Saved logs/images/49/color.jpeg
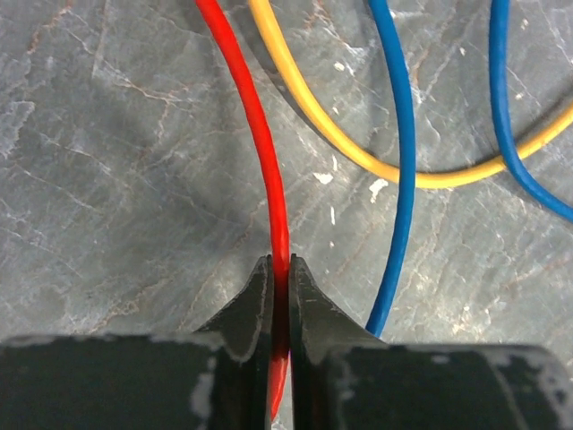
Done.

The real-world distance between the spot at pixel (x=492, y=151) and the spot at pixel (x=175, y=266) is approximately 5.8 inches.
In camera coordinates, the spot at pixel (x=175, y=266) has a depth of 6.0 inches.
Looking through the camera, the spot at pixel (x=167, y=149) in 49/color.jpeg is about 5.5 inches away.
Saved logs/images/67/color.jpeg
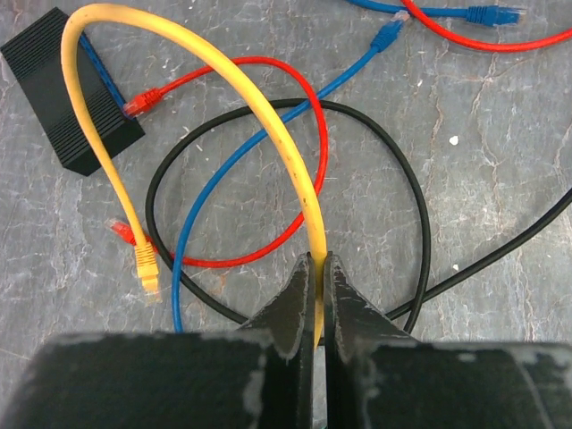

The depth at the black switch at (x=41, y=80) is 14.2 inches.
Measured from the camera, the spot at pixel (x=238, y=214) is 12.8 inches away.
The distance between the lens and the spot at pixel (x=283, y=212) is 12.4 inches.
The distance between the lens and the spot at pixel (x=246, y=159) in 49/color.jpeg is 5.8 inches.
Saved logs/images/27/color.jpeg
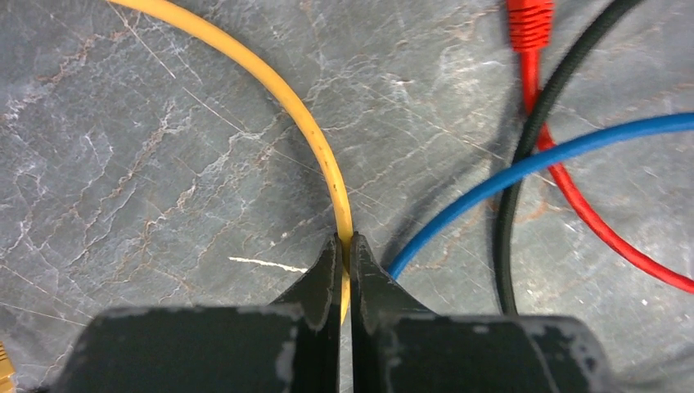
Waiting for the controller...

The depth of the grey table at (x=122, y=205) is 5.7 inches.
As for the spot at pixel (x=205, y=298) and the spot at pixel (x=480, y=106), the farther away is the spot at pixel (x=205, y=298).
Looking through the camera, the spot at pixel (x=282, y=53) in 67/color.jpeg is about 13.3 inches away.
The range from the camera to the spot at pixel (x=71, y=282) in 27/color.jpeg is 6.3 inches.
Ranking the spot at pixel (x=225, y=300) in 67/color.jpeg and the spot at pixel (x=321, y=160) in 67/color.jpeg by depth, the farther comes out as the spot at pixel (x=225, y=300) in 67/color.jpeg.
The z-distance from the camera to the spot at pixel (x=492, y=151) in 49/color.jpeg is 6.9 inches.
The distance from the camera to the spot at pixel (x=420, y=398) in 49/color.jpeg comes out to 1.2 inches.
